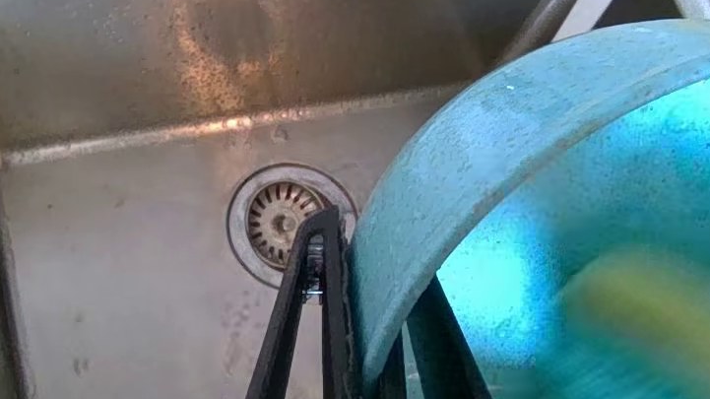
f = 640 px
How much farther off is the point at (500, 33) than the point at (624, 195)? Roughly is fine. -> 425 millimetres.
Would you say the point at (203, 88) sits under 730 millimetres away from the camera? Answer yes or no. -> Yes.
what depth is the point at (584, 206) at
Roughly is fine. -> 165 millimetres.
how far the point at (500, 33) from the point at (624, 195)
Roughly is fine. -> 452 millimetres.
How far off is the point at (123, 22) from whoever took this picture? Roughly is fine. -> 418 millimetres.
